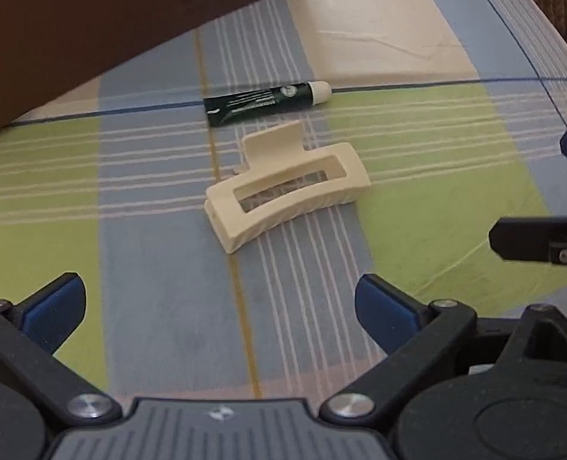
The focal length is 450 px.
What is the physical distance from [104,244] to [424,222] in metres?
0.187

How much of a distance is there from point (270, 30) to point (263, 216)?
17.1 cm

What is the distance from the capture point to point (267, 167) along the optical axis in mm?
233

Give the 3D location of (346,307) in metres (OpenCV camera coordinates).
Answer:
(0.034, 0.042, 0.235)

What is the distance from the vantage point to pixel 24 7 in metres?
0.185

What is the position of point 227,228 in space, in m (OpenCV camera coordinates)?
(-0.027, -0.001, 0.216)

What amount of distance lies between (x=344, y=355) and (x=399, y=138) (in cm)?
14.8

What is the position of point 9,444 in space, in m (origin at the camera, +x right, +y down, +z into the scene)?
(-0.036, 0.031, 0.048)

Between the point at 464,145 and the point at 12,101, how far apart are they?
0.306m

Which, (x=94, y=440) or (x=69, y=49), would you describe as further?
(x=69, y=49)

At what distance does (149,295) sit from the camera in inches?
8.70

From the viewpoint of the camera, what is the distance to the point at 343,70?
30.6 cm

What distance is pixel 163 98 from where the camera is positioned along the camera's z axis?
27.3cm

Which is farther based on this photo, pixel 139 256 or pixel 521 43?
pixel 521 43

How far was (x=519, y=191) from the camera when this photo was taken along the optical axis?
0.287 meters

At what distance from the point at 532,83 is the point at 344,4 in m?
0.185

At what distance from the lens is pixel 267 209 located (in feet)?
0.728

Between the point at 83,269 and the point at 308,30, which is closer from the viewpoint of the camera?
the point at 83,269

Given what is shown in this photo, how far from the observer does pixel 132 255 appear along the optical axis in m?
0.228

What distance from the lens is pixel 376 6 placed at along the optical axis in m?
0.345

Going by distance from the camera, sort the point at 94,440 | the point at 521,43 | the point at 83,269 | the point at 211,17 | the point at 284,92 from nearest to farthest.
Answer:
1. the point at 94,440
2. the point at 83,269
3. the point at 284,92
4. the point at 211,17
5. the point at 521,43

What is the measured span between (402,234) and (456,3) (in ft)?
0.862

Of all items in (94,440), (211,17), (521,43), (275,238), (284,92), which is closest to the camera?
(94,440)
